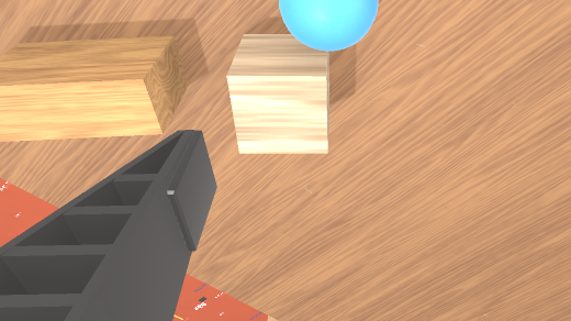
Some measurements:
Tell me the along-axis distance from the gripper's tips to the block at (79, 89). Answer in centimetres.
10 cm
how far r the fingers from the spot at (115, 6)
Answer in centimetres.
20 cm
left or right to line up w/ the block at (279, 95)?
left
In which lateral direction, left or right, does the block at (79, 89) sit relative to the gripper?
left
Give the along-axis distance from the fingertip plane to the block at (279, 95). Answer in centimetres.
10 cm
